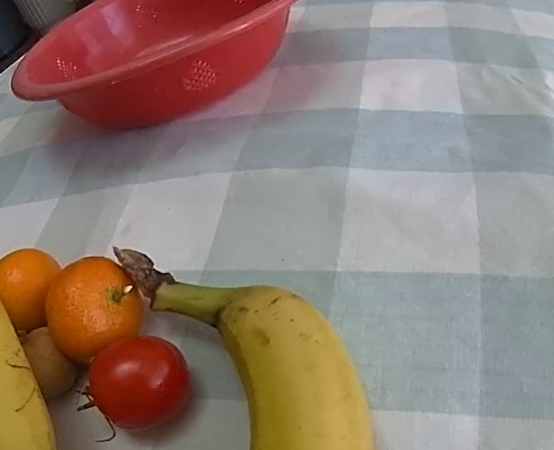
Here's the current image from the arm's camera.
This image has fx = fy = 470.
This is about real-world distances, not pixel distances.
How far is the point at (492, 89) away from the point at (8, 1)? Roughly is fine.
Somewhere around 263 centimetres.
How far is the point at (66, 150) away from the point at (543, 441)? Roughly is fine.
Somewhere around 30 centimetres.
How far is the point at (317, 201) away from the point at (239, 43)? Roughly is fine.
Somewhere around 10 centimetres.
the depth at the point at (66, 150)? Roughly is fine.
I'd estimate 28 centimetres.
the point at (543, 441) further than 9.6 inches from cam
nope
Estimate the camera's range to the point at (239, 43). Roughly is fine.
Maybe 23 centimetres.
